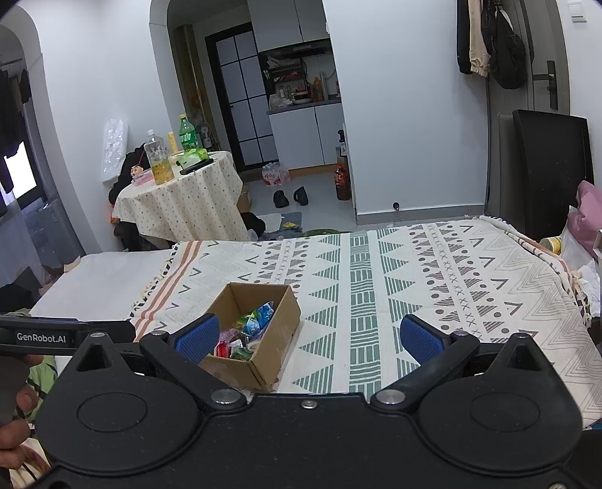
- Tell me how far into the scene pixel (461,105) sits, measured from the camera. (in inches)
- 53.1 inches.
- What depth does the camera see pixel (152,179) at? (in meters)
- 1.102 meters.
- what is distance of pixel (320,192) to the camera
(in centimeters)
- 247.4 centimeters.
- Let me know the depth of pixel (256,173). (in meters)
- 3.350 meters.
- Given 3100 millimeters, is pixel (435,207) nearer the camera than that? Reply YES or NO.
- YES.
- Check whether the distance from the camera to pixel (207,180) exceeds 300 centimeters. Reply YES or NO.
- NO.
